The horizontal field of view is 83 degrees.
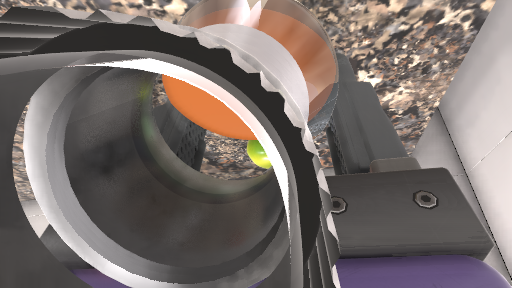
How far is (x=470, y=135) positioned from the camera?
38.0 cm

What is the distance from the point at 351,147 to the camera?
0.088 meters

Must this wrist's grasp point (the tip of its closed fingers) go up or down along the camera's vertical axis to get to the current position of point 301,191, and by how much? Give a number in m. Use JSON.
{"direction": "down", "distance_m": 0.033}

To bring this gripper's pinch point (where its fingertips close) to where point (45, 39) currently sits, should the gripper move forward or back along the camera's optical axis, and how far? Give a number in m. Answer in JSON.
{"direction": "back", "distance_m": 0.129}

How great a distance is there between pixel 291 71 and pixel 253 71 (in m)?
0.037

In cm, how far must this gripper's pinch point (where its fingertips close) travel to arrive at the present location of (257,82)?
13.1

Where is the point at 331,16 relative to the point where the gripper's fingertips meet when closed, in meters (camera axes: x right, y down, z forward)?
(0.053, -0.066, 0.064)

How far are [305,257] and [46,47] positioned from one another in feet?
0.092

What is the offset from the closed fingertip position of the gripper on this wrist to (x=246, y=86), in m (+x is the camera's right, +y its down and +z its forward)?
(-0.004, 0.025, -0.128)

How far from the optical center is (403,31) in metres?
0.228

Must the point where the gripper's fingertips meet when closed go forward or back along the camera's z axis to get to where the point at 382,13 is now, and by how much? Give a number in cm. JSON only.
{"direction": "forward", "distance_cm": 6.3}

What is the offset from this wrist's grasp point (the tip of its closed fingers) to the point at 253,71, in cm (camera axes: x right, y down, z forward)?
(-0.3, 2.4, -13.0)

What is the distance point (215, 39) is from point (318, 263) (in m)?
0.021

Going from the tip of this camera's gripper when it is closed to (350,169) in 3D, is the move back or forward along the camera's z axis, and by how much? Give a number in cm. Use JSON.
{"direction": "back", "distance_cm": 6.7}

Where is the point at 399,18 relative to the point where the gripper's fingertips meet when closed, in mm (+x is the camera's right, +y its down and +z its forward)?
(105, -65, 67)

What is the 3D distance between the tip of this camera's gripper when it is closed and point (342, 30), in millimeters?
115

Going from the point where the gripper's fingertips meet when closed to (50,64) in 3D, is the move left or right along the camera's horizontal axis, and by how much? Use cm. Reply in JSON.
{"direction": "left", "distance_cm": 1.8}

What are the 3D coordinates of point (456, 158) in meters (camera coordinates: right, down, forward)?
(0.288, 0.021, 0.415)

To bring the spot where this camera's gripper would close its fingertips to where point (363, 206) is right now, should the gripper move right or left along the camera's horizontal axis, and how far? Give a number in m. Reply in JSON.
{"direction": "right", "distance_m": 0.019}

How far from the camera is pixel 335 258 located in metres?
0.018
